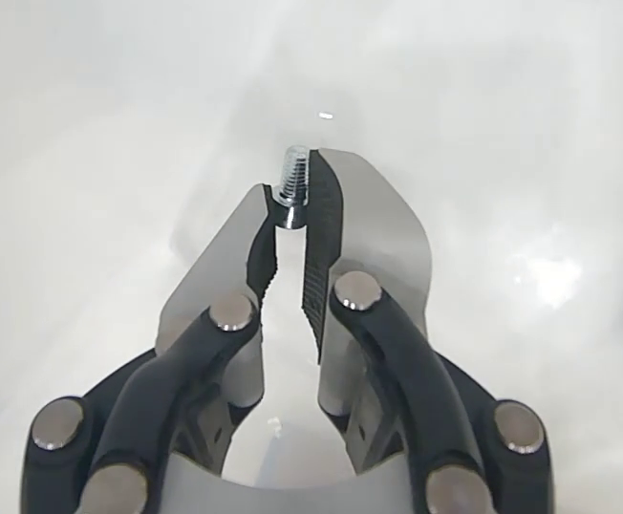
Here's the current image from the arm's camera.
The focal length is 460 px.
Input: Which has the larger depth value, the spot at (139, 36) or the spot at (488, 467)?
Output: The spot at (139, 36)
Input: How much distance separates the camera from the small threaded bolt seen at (292, 184)? A rough figure will do.
Output: About 0.12 m
Input: Does the spot at (173, 326) appear deeper in the image than the spot at (430, 190)?
Output: No
Input: Find the distance between the spot at (605, 23) and the camera. A rough figure will do.
Output: About 0.09 m
